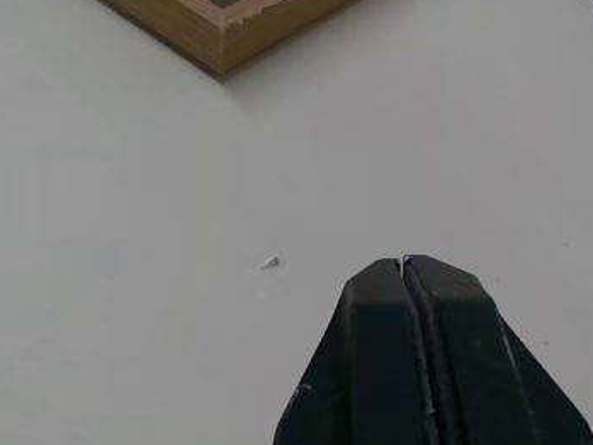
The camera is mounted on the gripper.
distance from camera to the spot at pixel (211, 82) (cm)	26.0
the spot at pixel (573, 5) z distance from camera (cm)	33.1
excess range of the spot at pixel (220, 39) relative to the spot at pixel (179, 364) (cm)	6.6
